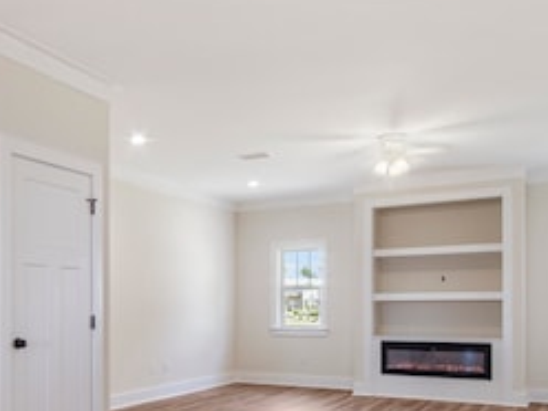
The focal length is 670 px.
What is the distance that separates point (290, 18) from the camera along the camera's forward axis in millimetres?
3922

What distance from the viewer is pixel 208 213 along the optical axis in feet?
31.1

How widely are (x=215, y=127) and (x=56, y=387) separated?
289 centimetres

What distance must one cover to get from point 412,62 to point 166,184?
443 cm

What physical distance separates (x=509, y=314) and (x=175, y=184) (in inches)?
168

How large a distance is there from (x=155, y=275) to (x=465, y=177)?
12.8 feet

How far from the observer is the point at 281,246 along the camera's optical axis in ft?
32.4

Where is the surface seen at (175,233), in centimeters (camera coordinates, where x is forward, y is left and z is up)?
(862, 130, -37)

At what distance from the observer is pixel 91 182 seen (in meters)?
4.51

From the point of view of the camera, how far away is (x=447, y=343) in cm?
826

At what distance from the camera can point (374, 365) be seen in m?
8.56

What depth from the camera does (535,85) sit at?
5287 mm

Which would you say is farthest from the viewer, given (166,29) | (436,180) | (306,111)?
(436,180)

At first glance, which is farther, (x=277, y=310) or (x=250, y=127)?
(x=277, y=310)

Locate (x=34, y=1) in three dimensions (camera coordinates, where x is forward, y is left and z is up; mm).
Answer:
(3519, 1278, 1078)

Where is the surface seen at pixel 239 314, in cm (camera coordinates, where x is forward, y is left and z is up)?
(990, 53, -165)

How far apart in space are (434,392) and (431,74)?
4.64 meters

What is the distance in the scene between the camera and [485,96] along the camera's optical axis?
5.49 meters

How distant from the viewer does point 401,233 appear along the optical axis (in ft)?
29.8

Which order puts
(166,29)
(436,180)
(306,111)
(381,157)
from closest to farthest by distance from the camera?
(166,29) → (306,111) → (381,157) → (436,180)

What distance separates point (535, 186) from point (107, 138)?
18.5 feet

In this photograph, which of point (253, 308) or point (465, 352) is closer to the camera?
point (465, 352)

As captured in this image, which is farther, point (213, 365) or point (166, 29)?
point (213, 365)
